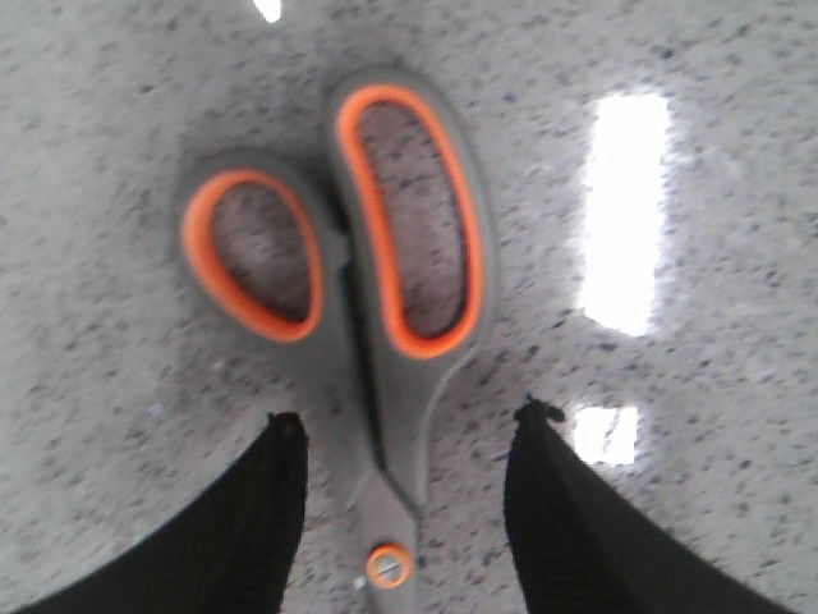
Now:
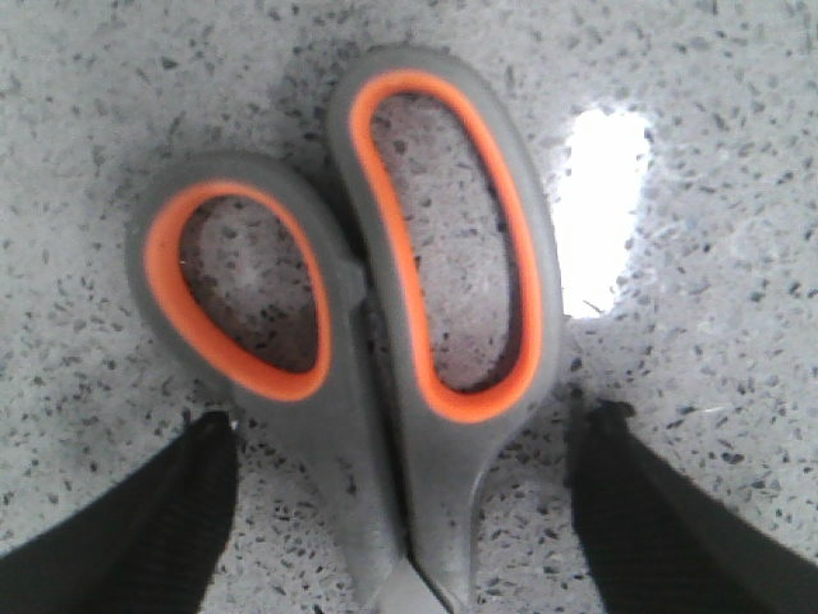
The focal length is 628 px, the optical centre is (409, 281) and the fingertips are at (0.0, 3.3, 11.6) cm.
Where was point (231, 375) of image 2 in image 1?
[247, 323]
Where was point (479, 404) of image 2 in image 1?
[434, 344]
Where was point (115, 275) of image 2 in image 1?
[163, 246]
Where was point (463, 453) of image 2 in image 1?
[421, 382]
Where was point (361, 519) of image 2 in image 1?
[342, 436]
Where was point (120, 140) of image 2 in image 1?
[163, 141]
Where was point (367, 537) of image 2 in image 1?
[346, 450]
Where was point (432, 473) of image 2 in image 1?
[397, 399]
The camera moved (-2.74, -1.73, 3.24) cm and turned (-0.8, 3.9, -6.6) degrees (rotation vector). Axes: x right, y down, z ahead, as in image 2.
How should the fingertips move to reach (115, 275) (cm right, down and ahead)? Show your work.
Match in image 1: (163, 246)
Lens distortion: small
With the camera's turn undone = (163, 246) rotated by (0.8, -3.9, 6.6) degrees = (118, 205)
Shift in y = 205 − 275 = -70 px
Pixels from centre = 205 − 281 = -76 px
Depth = (focal length × move down − pixels from centre × move ahead) ÷ shift = (628 × (-1.73) − (-76) × 3.24) ÷ (-70) = (-1086.44 − (-246.24)) ÷ (-70) = -840.2 ÷ (-70) = 12.0 cm
Right of the camera = (x − centre x) × depth ÷ focal length = (115 − 409) × 12.0 ÷ 628 = -5.6 cm
Down from the camera = (y − centre y) × depth ÷ focal length = (275 − 281) × 12.0 ÷ 628 = -0.1 cm
Offset = (right, down, depth) − fingertips = (-5.6, -0.1, 12.0) − (0.0, 3.3, 11.6) = (-5.6, -3.4, 0.4) cm
If I closed now, would that point be between the fingertips? no
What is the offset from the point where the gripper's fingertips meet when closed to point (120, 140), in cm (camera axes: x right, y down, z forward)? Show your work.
Match in image 1: (163, 141)
Lens distortion: small
With the camera's turn undone = (163, 141) rotated by (0.8, -3.9, 6.6) degrees = (130, 97)
Shift in y = 97 − 140 = -43 px
Pixels from centre = 97 − 281 = -184 px
Depth = (focal length × move down − pixels from centre × move ahead) ÷ shift = (628 × (-1.73) − (-184) × 3.24) ÷ (-43) = (-1086.44 − (-596.16)) ÷ (-43) = -490.28 ÷ (-43) = 11.4 cm
Right of the camera = (x − centre x) × depth ÷ focal length = (120 − 409) × 11.4 ÷ 628 = -5.2 cm
Down from the camera = (y − centre y) × depth ÷ focal length = (140 − 281) × 11.4 ÷ 628 = -2.6 cm
Offset = (right, down, depth) − fingertips = (-5.2, -2.6, 11.4) − (0.0, 3.3, 11.6) = (-5.2, -5.9, -0.2) cm
If I closed now, would that point be between the fingertips? no
